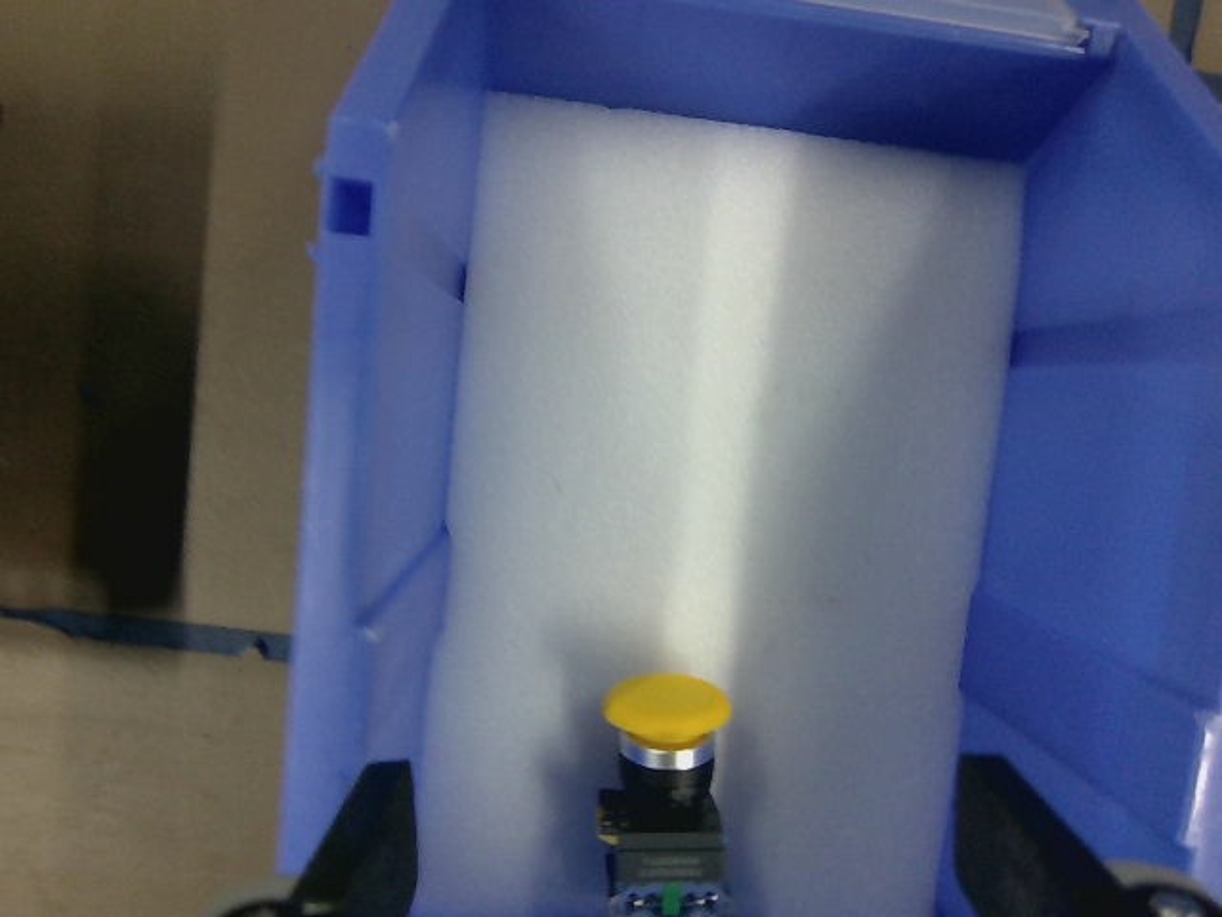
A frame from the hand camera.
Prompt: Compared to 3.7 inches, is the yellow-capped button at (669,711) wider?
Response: nope

